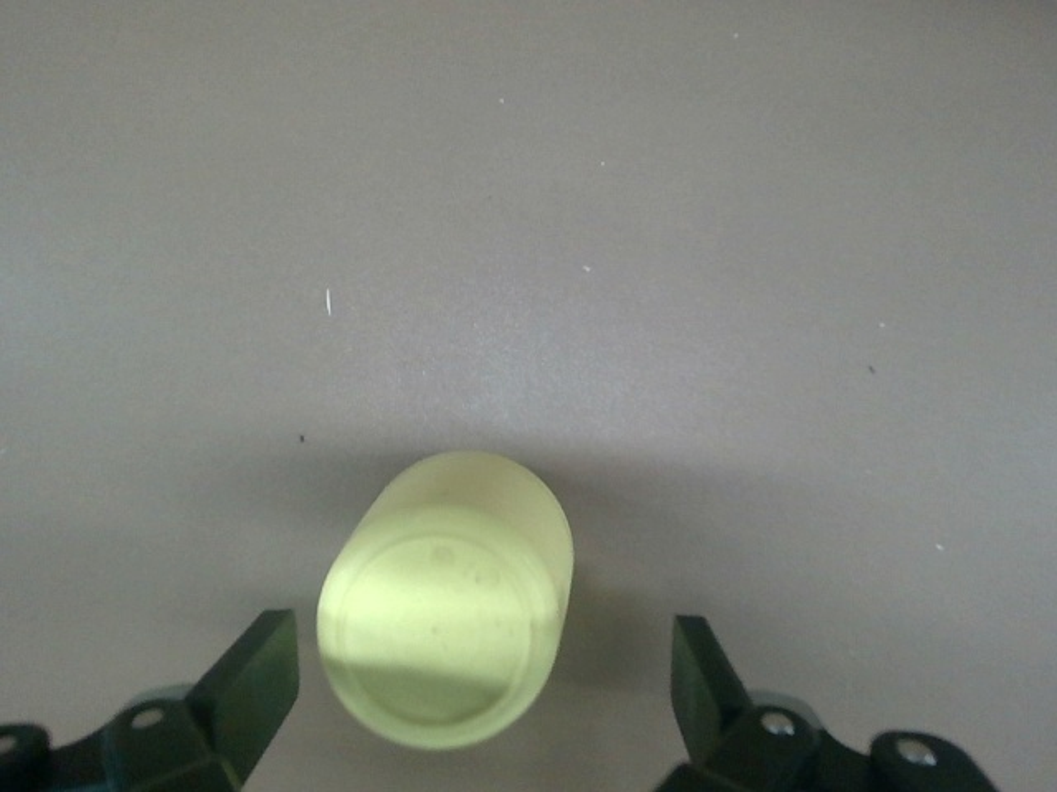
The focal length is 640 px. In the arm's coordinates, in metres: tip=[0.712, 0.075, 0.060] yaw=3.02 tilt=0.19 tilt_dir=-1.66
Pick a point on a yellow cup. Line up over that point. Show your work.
Yellow cup: at (446, 589)
Where the gripper would land: (490, 630)
Error right in the image ~ -0.008 m
Error up in the image ~ 0.017 m
Image right, in the arm's axes = (cos(yaw), sin(yaw)) = (cos(3.02), sin(3.02)) = (-0.993, 0.121)
Image up, in the arm's axes = (-sin(yaw), cos(yaw)) = (-0.121, -0.993)
Move = error right * image right + error up * image up = -0.008 * (-0.993, 0.121) + 0.017 * (-0.121, -0.993) = (0.006, -0.018) m
Goal = tip + move = (0.712, 0.075) + (0.006, -0.018) = (0.718, 0.057) m
Length of the move = sqrt(0.006**2 + (-0.018)**2) = 0.019 m
Already lined up (within 0.02 m)? 0.019 < 0.02, so yes
